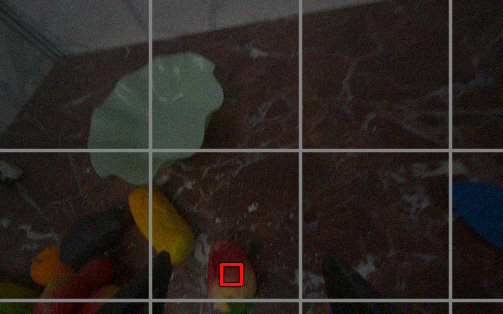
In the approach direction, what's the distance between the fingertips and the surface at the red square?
4.8 centimeters
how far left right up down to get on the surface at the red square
1.2 centimeters to the left, 9.0 centimeters down
